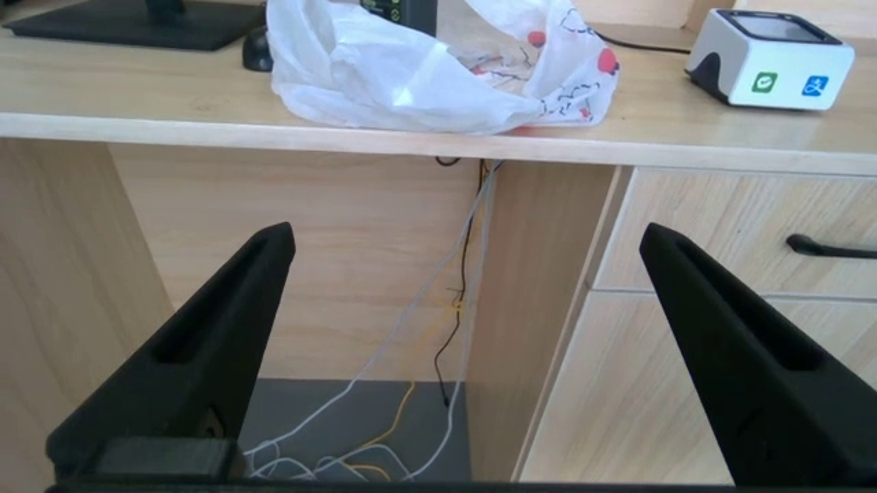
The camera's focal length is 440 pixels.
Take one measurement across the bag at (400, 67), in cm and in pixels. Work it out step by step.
True span ≈ 29.0 cm
Endpoints: (274, 67), (618, 67)
Span in the image = 618 − 274 = 344 px
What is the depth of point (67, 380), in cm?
78.4
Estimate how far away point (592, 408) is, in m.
0.535
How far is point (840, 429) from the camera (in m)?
0.068
